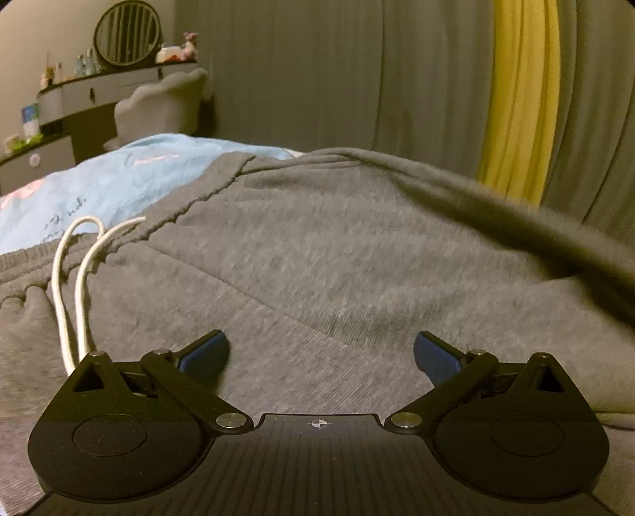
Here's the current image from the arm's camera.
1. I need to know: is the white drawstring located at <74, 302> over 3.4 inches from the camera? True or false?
True.
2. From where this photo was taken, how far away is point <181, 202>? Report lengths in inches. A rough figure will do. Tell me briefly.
Close to 9 inches.
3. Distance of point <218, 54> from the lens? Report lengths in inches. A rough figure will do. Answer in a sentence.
The camera is 43 inches from point <218, 54>.
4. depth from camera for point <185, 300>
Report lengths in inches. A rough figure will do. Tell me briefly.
Approximately 6 inches.
